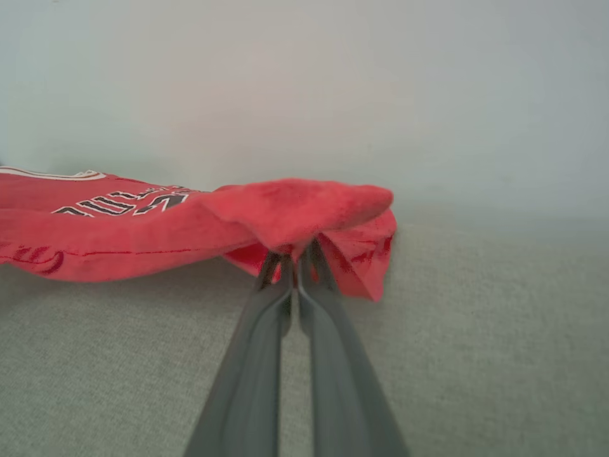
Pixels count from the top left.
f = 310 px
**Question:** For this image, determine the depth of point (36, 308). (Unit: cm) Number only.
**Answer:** 21.7

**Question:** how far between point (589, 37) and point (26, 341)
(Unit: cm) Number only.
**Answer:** 50.3

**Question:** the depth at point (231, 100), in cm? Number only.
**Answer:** 40.0

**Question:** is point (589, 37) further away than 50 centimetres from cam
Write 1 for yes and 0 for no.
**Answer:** 0

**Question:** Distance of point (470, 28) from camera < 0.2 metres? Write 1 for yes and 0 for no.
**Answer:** 0

